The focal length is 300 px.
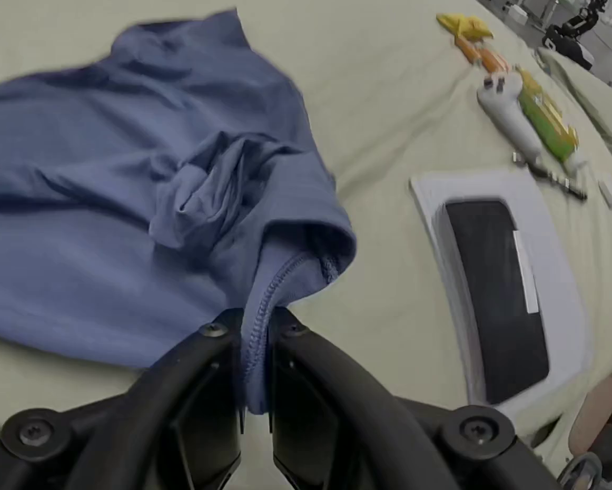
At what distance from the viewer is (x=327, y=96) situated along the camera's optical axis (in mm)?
277

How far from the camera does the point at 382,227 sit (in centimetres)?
22.6

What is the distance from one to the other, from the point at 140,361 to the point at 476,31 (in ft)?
2.241

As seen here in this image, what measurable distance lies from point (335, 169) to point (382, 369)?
0.155 metres

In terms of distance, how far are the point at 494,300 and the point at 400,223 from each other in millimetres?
96

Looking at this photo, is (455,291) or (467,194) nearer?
(455,291)

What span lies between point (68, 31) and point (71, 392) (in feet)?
1.615

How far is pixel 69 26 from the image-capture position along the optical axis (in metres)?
0.279

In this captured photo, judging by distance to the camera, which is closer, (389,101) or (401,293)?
(401,293)

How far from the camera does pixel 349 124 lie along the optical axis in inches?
10.41

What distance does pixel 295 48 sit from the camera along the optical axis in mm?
309

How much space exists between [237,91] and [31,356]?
27.4cm

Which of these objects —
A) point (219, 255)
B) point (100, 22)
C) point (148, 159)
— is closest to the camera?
point (219, 255)

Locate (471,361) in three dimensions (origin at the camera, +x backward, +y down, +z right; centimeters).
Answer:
(-19.7, 9.1, 12.3)

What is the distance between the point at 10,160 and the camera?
16.3 centimetres

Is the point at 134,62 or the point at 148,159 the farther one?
the point at 134,62

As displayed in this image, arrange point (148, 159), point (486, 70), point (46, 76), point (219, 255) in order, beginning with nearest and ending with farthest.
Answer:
point (219, 255) < point (148, 159) < point (46, 76) < point (486, 70)

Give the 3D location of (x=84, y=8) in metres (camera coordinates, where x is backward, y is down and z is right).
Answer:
(-0.306, -0.402, -0.389)

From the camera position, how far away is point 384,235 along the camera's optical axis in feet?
0.733

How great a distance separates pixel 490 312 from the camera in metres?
0.195

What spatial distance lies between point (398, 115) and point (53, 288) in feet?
1.053

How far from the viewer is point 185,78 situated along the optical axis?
9.24 inches

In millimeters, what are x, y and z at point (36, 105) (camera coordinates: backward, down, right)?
(-195, -130, -276)
